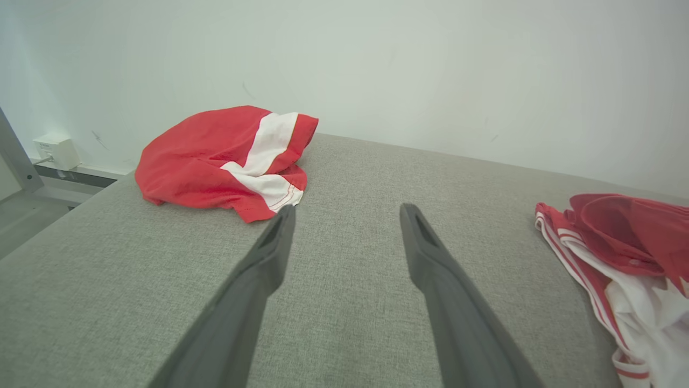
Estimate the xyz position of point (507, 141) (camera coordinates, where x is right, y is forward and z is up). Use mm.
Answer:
(374, 589, 143)

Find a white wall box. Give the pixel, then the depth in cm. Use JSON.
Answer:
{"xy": [54, 151], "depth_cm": 68.9}

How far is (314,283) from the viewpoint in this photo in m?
0.205

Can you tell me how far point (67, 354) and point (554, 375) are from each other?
316mm

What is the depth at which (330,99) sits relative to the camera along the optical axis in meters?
0.584

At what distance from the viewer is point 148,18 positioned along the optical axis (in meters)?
0.535

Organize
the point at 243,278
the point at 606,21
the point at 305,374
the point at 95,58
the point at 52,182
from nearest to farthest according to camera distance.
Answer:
the point at 243,278, the point at 305,374, the point at 606,21, the point at 95,58, the point at 52,182

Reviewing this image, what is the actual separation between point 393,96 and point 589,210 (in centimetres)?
43.1

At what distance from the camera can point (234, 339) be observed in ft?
0.197

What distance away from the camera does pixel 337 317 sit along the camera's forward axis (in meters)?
0.186

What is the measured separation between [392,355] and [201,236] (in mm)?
184

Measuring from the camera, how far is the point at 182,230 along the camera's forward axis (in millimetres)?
235

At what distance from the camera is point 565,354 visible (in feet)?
0.586

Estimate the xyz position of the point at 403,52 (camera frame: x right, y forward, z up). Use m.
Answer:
(0.119, 0.522, 0.308)

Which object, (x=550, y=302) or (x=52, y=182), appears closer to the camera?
(x=550, y=302)

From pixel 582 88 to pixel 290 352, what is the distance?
0.717 metres

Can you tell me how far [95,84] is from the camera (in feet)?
2.032

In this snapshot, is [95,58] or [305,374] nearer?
[305,374]
